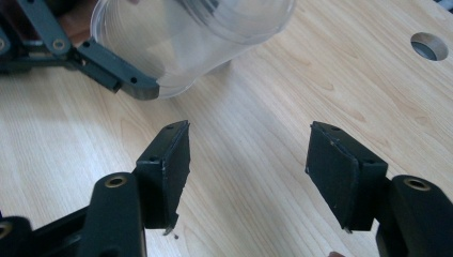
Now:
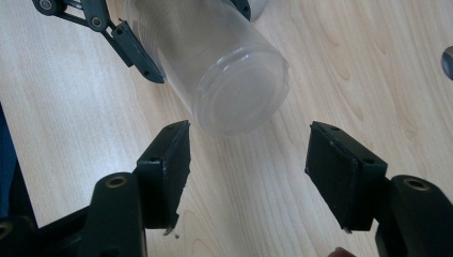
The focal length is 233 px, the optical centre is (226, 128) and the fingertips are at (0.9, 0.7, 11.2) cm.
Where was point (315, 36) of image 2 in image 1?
[286, 63]
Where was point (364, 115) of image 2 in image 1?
[365, 116]
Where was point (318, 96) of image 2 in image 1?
[311, 112]
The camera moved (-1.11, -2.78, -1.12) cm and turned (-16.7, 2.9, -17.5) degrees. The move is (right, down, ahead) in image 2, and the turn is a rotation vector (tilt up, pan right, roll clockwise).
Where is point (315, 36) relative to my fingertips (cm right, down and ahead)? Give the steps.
Match in image 1: (286, 63)
Lens distortion: small
With the camera's turn undone = (286, 63) rotated by (16.7, -2.9, 17.5) degrees = (310, 7)
Disparity in y = 7 - 36 = -29 px
Pixels from centre = 7 - 128 = -121 px
Depth = (focal length × move down - pixels from centre × move ahead) / disparity = (233 × (-2.78) - (-121) × (-1.12)) / (-29) = (-647.74 - 135.52) / (-29) = -783.26 / (-29) = 27.0 cm
Right of the camera ≈ 10.5 cm
Down from the camera ≈ -10.6 cm
From the fingertips = (right, down, depth) - fingertips = (10.5, -10.6, 27.0) - (0.9, 0.7, 11.2) = (9.6, -11.3, 15.8) cm
If I closed now, would that point be between the fingertips? no
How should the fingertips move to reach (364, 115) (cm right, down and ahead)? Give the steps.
Match in image 1: (365, 116)
Lens distortion: small
With the camera's turn undone = (365, 116) rotated by (16.7, -2.9, 17.5) degrees = (361, 90)
Disparity in y = 90 - 115 = -25 px
Pixels from centre = 90 - 128 = -38 px
Depth = (focal length × move down - pixels from centre × move ahead) / disparity = (233 × (-2.78) - (-38) × (-1.12)) / (-25) = (-647.74 - 42.56) / (-25) = -690.3 / (-25) = 27.6 cm
Right of the camera ≈ 16.6 cm
Down from the camera ≈ -1.6 cm
From the fingertips = (right, down, depth) - fingertips = (16.6, -1.6, 27.6) - (0.9, 0.7, 11.2) = (15.7, -2.3, 16.4) cm
If I closed now, would that point be between the fingertips? no
